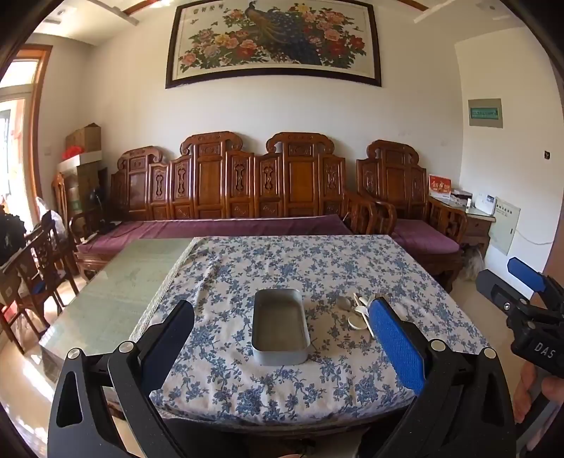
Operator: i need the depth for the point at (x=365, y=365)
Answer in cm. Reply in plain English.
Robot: The point at (x=365, y=365) has a depth from the camera of 39.5 cm.
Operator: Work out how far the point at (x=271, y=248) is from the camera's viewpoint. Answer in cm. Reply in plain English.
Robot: The camera is separated from the point at (x=271, y=248) by 91.6 cm.
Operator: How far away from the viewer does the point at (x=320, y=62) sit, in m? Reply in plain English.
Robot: The point at (x=320, y=62) appears at a camera distance of 1.286 m.
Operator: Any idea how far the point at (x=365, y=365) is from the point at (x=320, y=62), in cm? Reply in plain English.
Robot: The point at (x=320, y=62) lies at a distance from the point at (x=365, y=365) of about 192.3 cm.
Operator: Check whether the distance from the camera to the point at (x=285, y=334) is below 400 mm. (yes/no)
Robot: no
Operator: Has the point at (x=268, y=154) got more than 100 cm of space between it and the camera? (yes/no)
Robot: yes
